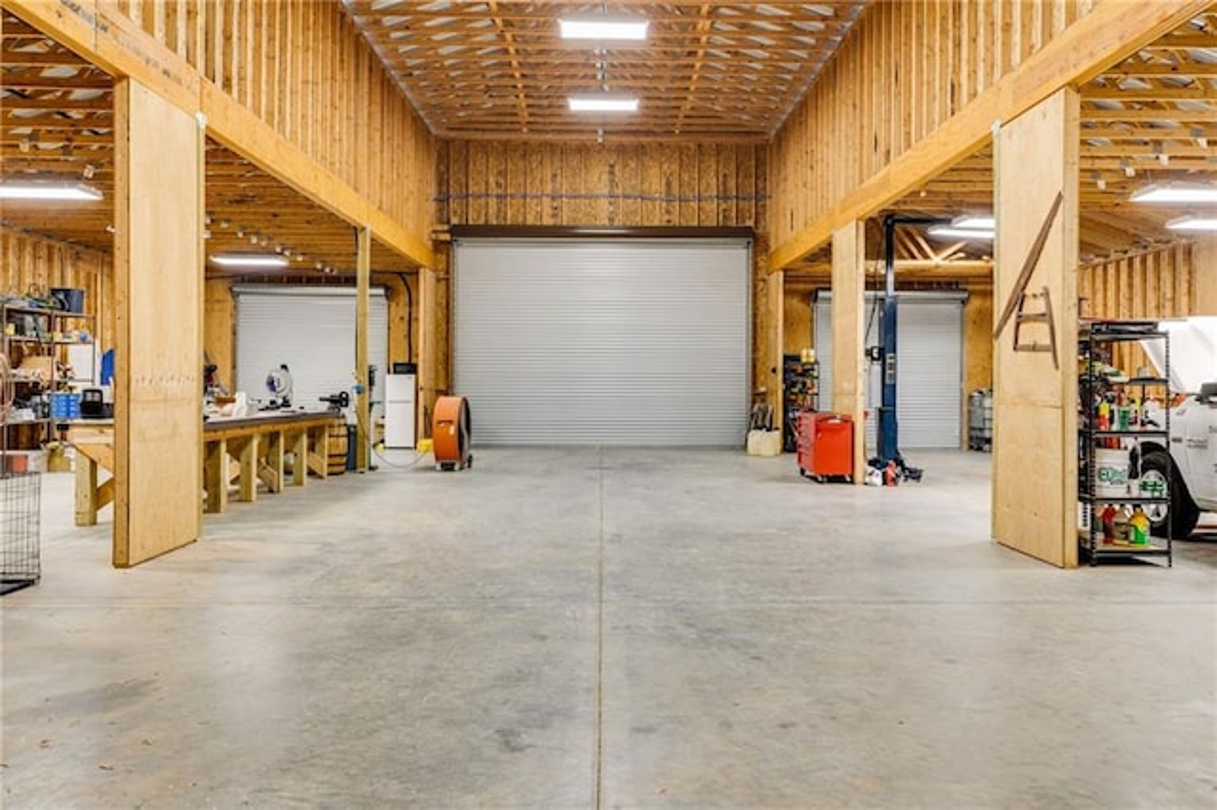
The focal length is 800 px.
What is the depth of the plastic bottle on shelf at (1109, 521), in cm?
611.3
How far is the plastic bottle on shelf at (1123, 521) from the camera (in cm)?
618.0
